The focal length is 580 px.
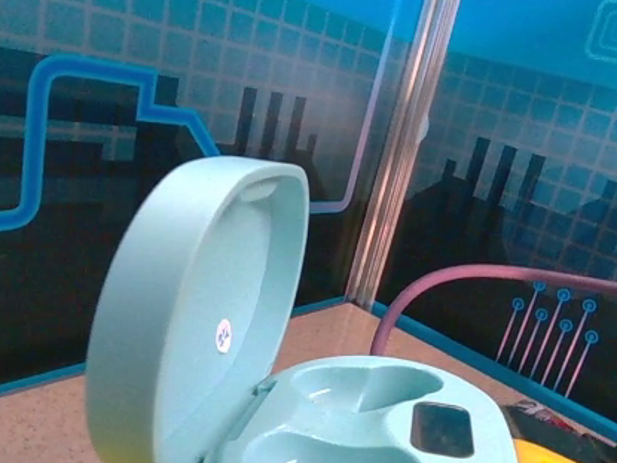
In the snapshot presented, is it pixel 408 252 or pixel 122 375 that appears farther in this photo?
pixel 408 252

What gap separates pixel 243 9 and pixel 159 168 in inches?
7.46

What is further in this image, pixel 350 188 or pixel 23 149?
pixel 350 188

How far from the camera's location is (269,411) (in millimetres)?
78

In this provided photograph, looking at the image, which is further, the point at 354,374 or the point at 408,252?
the point at 408,252

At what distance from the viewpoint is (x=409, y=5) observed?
833 mm

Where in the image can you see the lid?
(192,314)

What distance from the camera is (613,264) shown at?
0.732 m

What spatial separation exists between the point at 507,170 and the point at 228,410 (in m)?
0.801

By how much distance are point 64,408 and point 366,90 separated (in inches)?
22.01

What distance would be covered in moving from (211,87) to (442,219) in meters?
0.423

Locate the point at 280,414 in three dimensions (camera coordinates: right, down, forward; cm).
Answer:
(-0.4, 2.5, 7.8)

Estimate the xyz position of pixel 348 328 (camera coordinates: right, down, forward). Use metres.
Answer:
(0.059, 0.140, 0.829)

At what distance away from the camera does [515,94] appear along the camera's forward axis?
805 mm

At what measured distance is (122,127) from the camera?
57.3 cm

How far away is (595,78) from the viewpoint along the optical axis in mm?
736

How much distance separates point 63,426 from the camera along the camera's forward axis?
1.647 feet

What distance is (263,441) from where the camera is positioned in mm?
72
